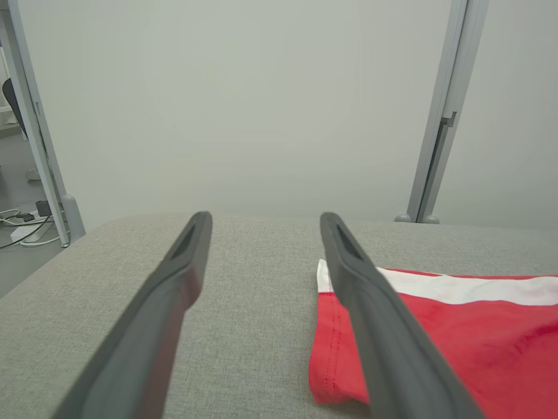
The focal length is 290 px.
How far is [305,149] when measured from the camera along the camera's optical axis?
0.706m

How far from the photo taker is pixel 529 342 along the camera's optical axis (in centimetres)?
20.4

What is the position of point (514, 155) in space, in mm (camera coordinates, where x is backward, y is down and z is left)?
(-658, -128, -552)

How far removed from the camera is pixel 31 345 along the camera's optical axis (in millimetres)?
243

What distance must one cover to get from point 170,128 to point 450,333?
71.3 cm

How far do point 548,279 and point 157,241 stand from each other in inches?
17.95

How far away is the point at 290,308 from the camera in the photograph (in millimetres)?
282

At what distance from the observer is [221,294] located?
0.982 feet

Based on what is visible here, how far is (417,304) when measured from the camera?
0.260 m

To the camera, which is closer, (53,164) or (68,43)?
(68,43)

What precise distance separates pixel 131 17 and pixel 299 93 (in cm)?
41.6

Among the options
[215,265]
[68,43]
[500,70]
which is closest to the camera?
[215,265]

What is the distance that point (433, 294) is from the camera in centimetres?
27.5

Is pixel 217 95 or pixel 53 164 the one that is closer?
pixel 217 95

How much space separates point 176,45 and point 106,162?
0.383 m

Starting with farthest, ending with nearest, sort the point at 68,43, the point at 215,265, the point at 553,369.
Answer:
the point at 68,43
the point at 215,265
the point at 553,369

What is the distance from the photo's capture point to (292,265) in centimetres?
34.6

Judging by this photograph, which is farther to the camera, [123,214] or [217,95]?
[123,214]

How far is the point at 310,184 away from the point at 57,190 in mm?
845

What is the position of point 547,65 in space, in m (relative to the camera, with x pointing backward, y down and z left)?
(-0.568, -0.301, -0.563)

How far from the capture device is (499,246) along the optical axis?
390 millimetres

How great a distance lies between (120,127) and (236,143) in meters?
0.314

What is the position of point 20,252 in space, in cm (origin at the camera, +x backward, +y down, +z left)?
(-103.9, 16.4, 98.6)
